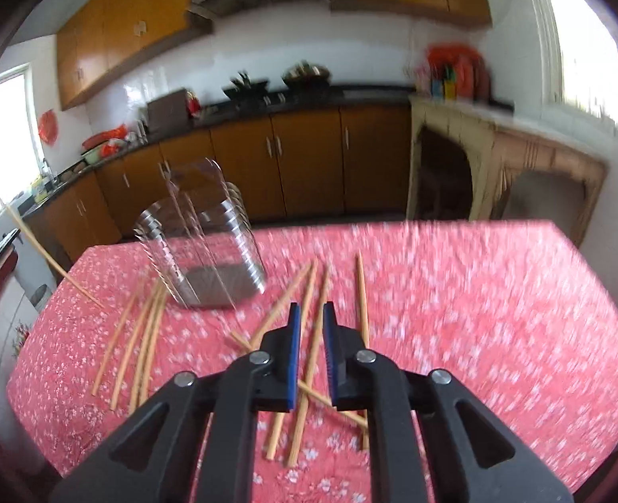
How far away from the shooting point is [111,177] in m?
1.36

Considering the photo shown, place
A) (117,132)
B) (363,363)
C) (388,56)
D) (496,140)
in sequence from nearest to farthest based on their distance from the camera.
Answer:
(363,363) < (496,140) < (388,56) < (117,132)

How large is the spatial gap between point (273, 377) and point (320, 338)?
20.8 cm

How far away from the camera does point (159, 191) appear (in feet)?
4.80

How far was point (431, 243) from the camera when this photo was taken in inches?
15.11

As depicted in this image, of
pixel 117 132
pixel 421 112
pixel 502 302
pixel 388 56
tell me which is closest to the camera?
pixel 502 302

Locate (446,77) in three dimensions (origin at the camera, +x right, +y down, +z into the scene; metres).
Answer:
(0.999, -1.272, 1.244)

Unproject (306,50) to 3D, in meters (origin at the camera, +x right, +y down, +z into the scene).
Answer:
(-0.023, -1.447, 1.330)

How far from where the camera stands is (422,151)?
1171 mm

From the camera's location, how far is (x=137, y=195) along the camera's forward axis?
147.6 centimetres

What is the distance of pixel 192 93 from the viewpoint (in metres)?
1.51

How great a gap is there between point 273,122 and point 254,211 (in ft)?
1.97

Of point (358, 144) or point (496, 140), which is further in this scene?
point (358, 144)

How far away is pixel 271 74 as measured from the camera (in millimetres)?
1457

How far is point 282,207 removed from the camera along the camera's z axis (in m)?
1.56

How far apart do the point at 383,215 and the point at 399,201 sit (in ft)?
0.46

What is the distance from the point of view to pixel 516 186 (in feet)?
3.51

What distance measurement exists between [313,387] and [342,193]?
4.481 feet

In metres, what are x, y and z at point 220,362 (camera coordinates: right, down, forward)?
(-0.104, 0.130, 0.253)

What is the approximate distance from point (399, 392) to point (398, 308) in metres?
0.25

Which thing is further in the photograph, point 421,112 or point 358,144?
point 358,144

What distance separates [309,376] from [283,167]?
131.2 centimetres

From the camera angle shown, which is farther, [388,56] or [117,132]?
[117,132]
